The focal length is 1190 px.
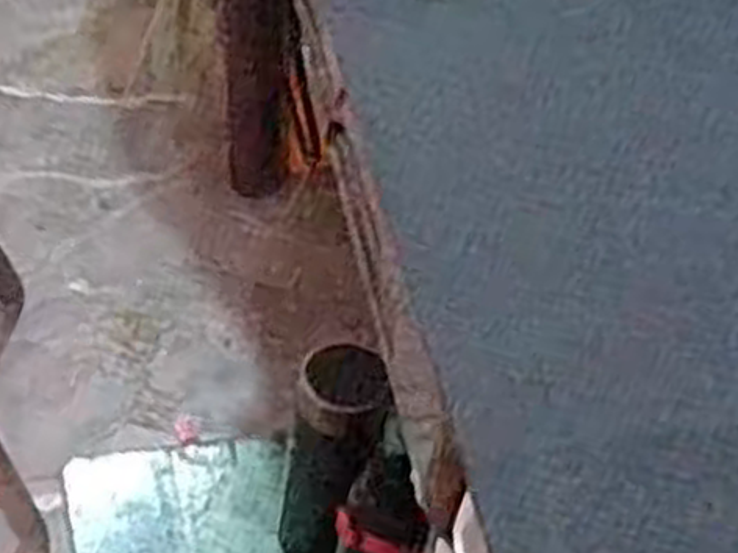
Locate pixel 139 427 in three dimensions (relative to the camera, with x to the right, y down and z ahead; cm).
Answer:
(-27.3, 17.9, 138.9)

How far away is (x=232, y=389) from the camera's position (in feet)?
4.670

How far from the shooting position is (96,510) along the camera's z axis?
0.953m

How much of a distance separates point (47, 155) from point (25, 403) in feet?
1.401

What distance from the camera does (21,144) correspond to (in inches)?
66.87

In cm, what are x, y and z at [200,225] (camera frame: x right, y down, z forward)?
(-22.9, -6.9, 160.7)

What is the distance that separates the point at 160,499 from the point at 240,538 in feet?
0.248

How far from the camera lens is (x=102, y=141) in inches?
67.57

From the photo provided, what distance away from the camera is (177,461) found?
3.265 feet

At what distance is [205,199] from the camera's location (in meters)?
1.630

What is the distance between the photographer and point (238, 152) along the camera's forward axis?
1607mm

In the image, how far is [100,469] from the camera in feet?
3.228

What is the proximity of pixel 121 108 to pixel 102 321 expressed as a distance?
0.399m

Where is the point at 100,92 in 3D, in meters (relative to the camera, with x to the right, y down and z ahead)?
(-0.407, -0.279, 1.792)

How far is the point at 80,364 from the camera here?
57.70 inches
